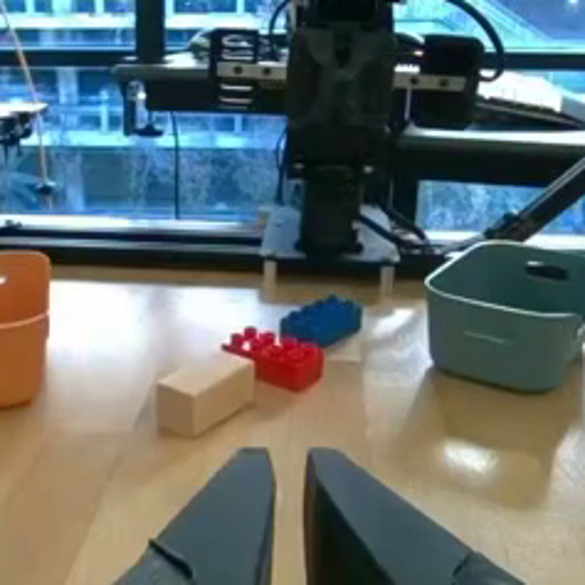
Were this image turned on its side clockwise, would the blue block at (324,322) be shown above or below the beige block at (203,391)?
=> below
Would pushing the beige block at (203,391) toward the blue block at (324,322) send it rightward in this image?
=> yes
